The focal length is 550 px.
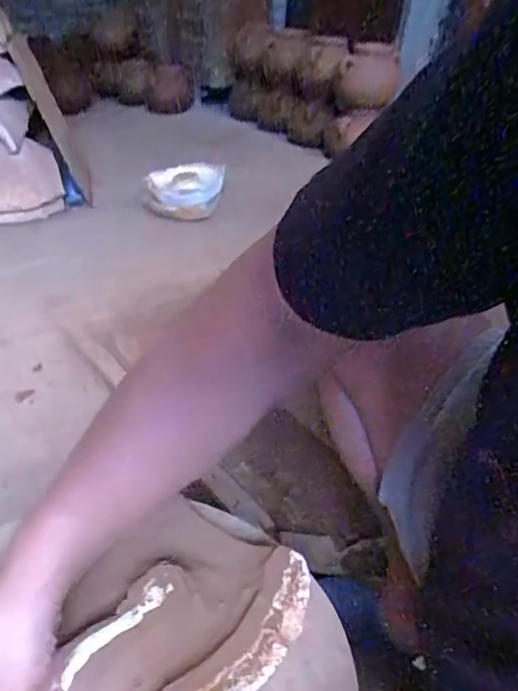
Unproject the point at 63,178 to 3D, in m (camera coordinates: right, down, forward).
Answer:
(-0.731, -0.567, 2.136)

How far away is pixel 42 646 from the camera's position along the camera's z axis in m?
0.290

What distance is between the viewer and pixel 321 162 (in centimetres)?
282.2

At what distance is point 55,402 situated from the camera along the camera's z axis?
4.011ft

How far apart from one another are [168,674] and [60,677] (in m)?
0.083

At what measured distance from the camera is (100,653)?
1.189 ft

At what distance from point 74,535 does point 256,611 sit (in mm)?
198

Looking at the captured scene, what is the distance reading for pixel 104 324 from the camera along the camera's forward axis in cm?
155.5

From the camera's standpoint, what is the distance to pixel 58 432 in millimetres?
1172

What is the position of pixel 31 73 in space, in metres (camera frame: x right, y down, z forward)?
(-0.820, -0.900, 2.136)

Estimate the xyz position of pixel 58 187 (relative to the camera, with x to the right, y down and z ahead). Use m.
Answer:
(-0.734, -0.525, 2.086)

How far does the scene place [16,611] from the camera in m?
0.283

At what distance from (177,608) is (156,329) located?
1123 mm

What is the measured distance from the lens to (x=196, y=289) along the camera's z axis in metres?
1.714

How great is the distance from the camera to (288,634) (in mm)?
414
